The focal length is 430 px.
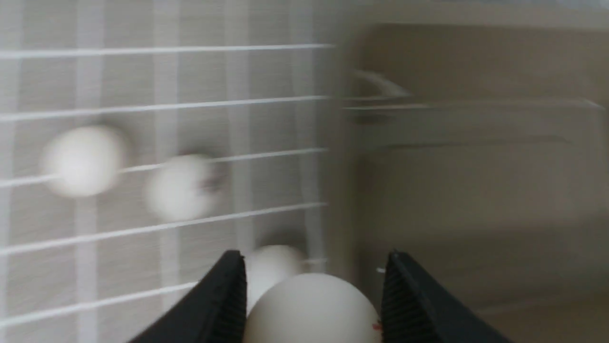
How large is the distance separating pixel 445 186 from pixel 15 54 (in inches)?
11.83

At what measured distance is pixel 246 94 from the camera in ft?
0.977

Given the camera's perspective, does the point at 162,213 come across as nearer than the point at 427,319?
No

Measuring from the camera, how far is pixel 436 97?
0.333 meters

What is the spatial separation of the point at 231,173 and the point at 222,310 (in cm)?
20.2

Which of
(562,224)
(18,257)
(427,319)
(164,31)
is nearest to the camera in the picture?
(427,319)

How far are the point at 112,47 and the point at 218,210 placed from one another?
0.126 metres

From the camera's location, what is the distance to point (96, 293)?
256 mm

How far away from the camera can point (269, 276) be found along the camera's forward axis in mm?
269

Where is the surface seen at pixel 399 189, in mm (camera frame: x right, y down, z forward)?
(67, 9, 311)

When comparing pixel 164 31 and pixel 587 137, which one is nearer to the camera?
pixel 164 31

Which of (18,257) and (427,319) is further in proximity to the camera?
(18,257)

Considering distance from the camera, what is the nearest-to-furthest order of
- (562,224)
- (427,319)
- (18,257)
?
(427,319), (18,257), (562,224)

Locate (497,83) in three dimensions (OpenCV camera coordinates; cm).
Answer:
(15.1, -7.4, 34.2)

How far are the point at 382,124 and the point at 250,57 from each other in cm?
10.7

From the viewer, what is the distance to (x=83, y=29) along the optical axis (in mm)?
278

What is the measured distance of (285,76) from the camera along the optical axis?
0.306 meters

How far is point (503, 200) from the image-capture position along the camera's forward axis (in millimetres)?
332

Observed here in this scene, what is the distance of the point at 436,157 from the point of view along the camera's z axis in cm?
32.3

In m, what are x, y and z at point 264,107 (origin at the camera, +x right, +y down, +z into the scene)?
(-0.029, -0.048, 0.299)

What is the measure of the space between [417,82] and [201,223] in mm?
184

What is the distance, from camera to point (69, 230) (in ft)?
0.846

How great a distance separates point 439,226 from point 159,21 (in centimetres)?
24.3
